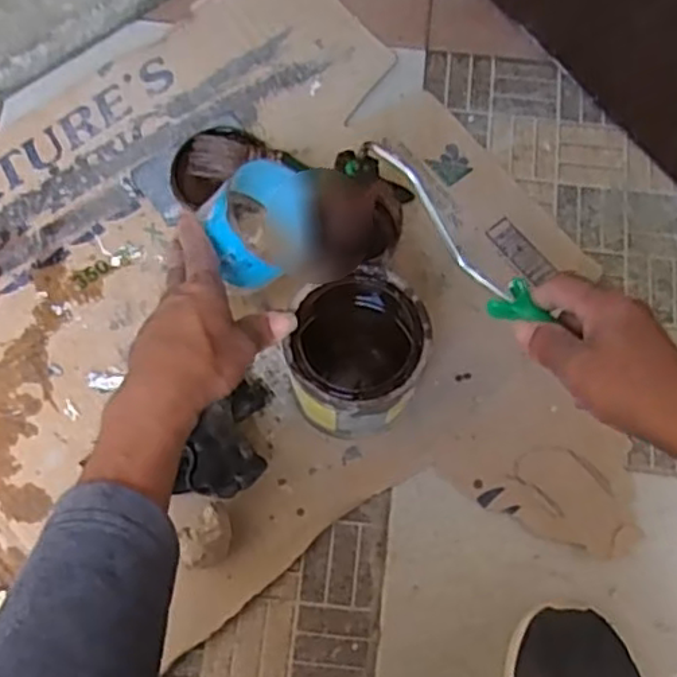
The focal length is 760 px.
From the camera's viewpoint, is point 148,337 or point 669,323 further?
point 669,323

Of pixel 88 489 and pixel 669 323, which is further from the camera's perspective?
pixel 669 323

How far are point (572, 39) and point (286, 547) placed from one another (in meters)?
0.536

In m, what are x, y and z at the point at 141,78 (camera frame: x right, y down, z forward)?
(-0.192, -0.253, 0.747)

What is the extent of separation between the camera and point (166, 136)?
73.8 centimetres

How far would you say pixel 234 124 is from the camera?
737mm

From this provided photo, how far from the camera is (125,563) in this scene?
362 millimetres

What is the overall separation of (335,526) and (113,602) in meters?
0.299

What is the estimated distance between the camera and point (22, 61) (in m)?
0.745

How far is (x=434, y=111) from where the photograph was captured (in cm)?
74.9

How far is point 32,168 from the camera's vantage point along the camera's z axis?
72.3 cm

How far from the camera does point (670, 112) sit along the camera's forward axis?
66.7 cm

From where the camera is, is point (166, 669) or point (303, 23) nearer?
point (166, 669)

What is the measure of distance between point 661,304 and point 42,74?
631mm

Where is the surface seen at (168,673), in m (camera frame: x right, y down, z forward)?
(-0.133, 0.263, 0.595)

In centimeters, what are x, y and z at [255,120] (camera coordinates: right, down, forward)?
(-8.1, -21.1, 73.8)

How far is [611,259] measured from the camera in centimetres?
70.3

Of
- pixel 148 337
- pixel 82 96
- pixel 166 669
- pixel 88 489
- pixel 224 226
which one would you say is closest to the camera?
pixel 88 489

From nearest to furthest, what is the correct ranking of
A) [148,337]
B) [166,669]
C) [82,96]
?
[148,337] < [166,669] < [82,96]

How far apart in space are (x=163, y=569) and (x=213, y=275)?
0.643ft

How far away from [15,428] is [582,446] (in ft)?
1.579

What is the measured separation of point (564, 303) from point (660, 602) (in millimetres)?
304

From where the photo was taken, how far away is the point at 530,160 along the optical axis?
28.87 inches
